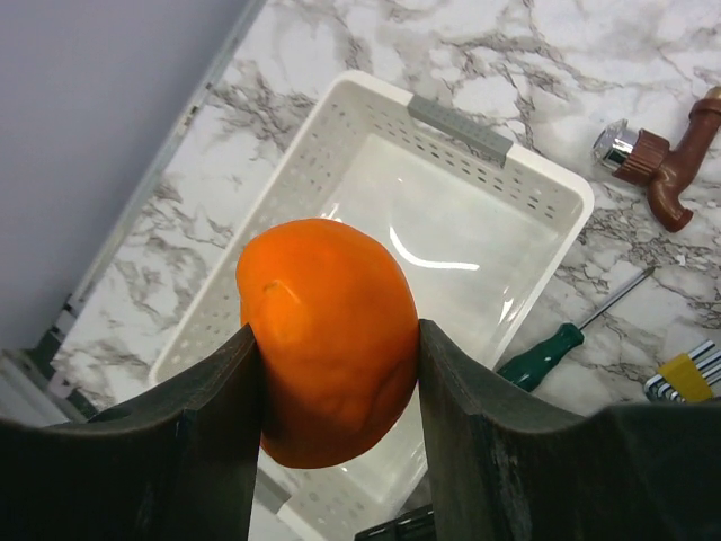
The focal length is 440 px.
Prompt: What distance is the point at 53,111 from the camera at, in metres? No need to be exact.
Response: Its depth is about 0.41 metres.

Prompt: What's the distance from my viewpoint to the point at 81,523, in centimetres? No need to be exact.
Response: About 5 centimetres from the camera.

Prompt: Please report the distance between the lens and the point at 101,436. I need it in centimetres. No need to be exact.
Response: It's about 5 centimetres away.

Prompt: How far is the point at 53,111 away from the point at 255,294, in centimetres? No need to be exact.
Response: It's about 42 centimetres.

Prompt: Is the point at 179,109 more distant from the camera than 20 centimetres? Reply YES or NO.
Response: YES

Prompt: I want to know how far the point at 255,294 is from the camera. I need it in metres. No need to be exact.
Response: The depth is 0.12 metres.

